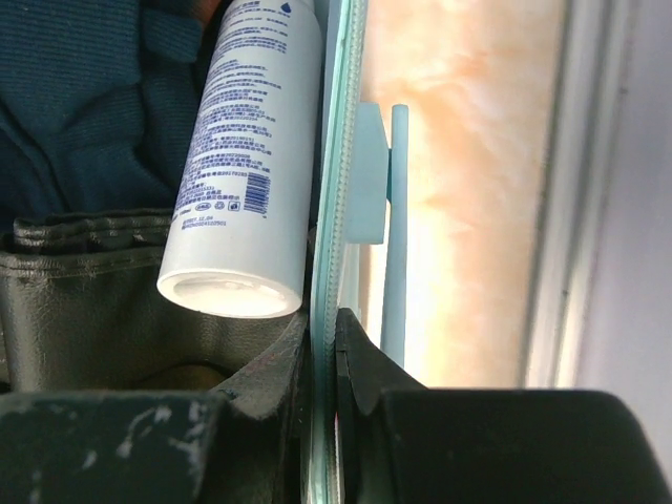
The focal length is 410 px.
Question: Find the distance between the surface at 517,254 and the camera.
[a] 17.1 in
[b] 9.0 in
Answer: b

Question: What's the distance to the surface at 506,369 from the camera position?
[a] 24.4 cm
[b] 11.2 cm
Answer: a

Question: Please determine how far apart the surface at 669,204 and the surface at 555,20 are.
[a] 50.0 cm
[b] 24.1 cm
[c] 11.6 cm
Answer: c

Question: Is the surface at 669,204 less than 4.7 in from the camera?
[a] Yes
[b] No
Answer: b

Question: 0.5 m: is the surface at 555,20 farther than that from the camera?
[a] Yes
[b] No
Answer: b

